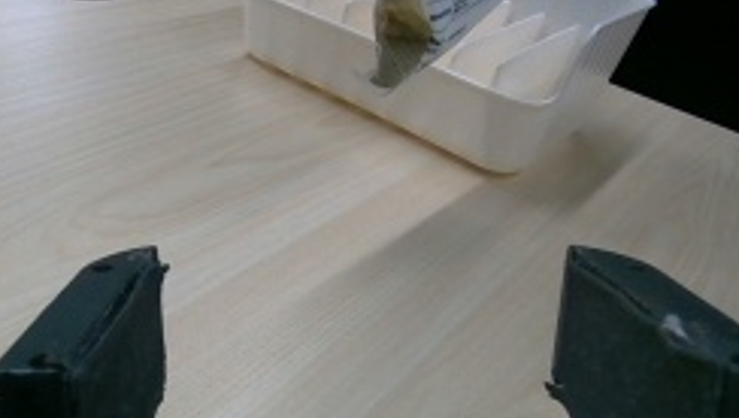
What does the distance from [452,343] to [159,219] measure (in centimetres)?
14.1

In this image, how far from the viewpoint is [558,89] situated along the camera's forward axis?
0.363 metres

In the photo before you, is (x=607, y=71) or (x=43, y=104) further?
(x=607, y=71)

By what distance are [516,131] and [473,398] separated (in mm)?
173

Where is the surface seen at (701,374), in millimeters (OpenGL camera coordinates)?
(35, -17, -71)

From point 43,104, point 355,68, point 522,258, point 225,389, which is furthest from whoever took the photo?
point 355,68

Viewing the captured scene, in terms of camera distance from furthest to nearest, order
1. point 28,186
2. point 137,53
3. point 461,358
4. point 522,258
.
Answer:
point 137,53, point 522,258, point 28,186, point 461,358

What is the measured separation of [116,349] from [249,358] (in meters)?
0.168

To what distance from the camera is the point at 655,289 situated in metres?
0.087

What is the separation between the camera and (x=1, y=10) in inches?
17.85

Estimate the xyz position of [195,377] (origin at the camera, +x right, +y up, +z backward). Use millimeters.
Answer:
(-61, -59, -224)

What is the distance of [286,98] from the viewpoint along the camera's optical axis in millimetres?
424

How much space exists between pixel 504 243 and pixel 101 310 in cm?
28.0

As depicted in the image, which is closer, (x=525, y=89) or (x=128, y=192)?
(x=128, y=192)

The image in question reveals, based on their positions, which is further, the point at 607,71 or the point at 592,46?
the point at 607,71

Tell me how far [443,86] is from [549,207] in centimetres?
9.0

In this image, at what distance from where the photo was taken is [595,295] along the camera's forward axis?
90 millimetres

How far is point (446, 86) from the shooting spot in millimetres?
374

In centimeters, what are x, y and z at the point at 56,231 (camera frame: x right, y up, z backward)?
(-13.5, -1.0, -27.1)

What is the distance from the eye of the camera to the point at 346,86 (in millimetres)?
415

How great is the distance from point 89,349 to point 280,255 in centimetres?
22.3

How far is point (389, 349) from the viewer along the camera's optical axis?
0.840ft

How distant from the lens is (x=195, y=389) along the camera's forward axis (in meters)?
0.219
